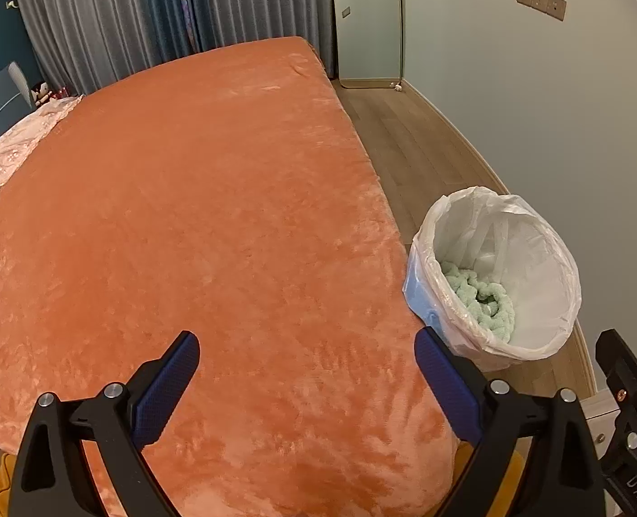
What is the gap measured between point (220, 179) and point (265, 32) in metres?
1.709

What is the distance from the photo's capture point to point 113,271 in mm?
327

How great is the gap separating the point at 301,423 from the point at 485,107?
4.607ft

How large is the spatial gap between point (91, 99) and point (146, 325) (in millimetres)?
1577

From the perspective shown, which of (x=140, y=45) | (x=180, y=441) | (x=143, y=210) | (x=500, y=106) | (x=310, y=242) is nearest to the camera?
(x=180, y=441)

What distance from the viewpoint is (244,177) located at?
16.65 inches

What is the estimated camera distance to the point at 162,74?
3.008 ft

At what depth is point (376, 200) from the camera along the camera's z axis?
1.290 ft

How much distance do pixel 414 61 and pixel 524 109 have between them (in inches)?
41.55

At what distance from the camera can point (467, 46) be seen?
0.924m

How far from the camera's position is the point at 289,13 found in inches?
51.15

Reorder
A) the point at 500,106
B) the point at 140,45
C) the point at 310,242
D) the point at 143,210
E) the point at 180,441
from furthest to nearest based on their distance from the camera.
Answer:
the point at 140,45
the point at 500,106
the point at 143,210
the point at 310,242
the point at 180,441

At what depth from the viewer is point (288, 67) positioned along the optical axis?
2.445 feet

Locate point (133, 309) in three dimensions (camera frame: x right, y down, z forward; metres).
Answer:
(-0.235, 0.067, 0.294)

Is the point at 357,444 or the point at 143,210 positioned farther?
the point at 143,210

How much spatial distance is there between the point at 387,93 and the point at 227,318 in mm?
1969

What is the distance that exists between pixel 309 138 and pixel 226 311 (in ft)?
1.140

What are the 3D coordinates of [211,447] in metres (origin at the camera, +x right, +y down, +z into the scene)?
(-0.100, 0.182, 0.207)

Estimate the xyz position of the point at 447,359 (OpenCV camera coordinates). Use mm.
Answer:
(45, 35, 85)

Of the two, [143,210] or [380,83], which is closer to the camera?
[143,210]

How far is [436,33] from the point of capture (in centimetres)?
111.2

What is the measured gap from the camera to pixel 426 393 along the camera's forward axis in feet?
0.781

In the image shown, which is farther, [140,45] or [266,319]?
[140,45]
